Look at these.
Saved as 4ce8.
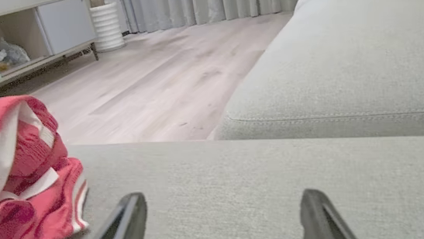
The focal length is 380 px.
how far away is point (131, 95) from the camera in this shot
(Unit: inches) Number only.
80.0
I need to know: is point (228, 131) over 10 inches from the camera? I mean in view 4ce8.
Yep
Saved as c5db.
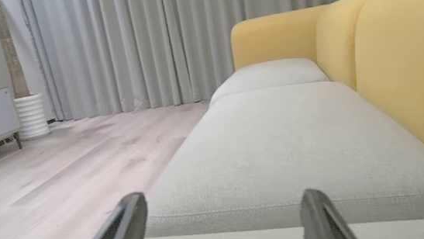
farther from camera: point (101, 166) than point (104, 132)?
Nope
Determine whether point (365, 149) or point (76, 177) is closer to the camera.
point (365, 149)
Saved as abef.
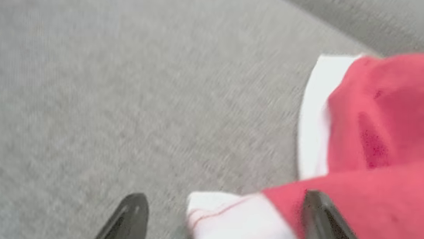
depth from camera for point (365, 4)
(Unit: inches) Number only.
15.5
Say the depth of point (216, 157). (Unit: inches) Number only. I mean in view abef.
5.8
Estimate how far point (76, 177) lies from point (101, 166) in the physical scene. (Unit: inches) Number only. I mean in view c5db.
6.0
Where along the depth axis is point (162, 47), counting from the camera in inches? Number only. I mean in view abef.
7.3
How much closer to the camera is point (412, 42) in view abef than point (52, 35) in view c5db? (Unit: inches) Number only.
136.5
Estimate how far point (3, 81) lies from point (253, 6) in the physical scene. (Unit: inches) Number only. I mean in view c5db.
89.4
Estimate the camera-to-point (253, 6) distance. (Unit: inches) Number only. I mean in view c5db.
140.6
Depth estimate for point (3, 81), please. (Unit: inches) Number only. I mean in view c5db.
133.1
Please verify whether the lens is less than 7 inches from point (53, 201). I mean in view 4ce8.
Nope
